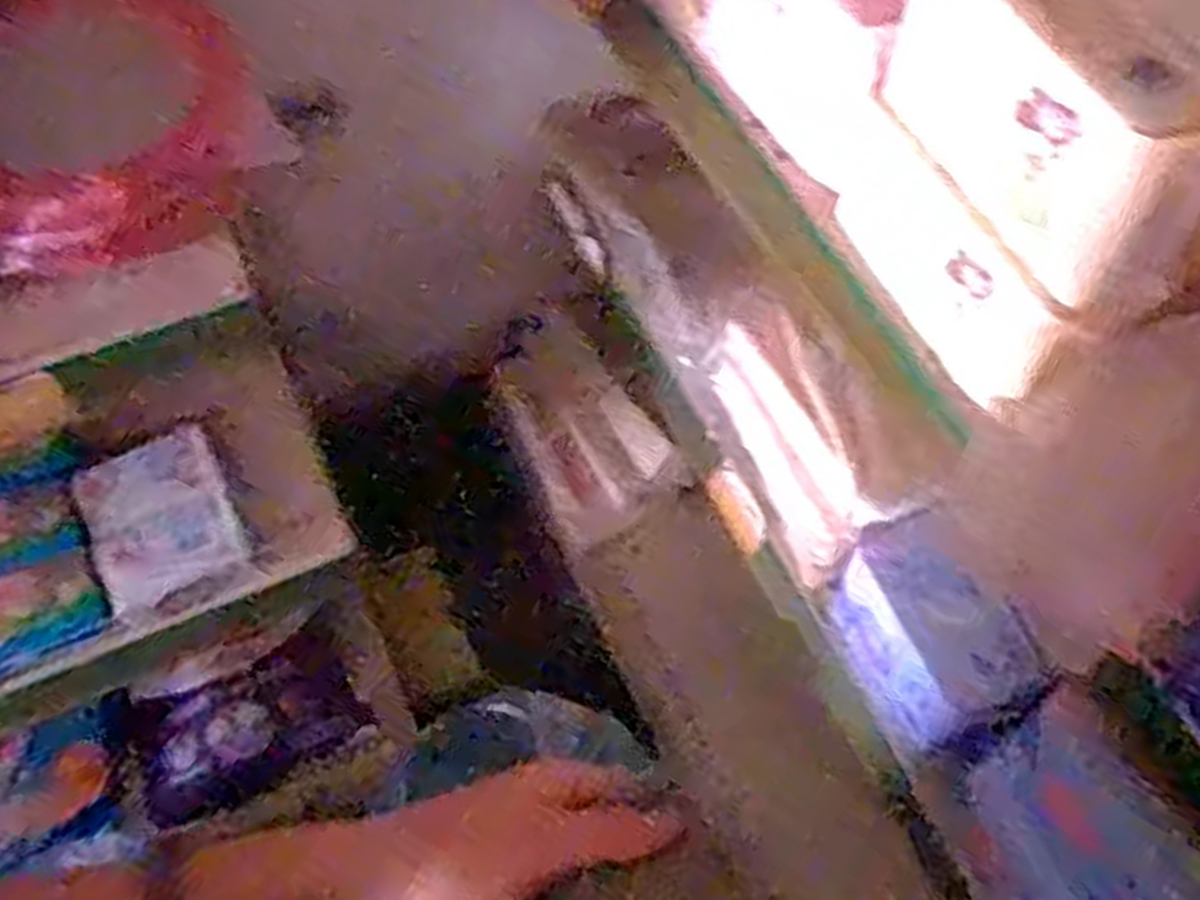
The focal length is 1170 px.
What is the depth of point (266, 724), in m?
1.219
